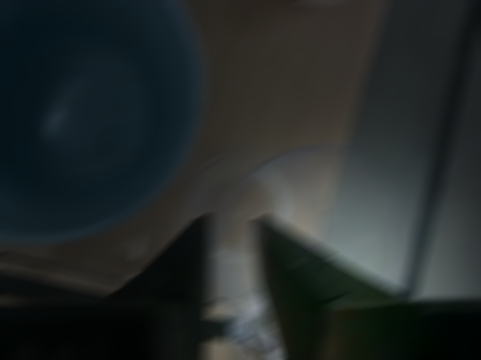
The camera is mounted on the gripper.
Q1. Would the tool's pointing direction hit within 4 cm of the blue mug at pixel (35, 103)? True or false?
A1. False.

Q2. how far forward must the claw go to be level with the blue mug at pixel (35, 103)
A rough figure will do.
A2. 7 cm.

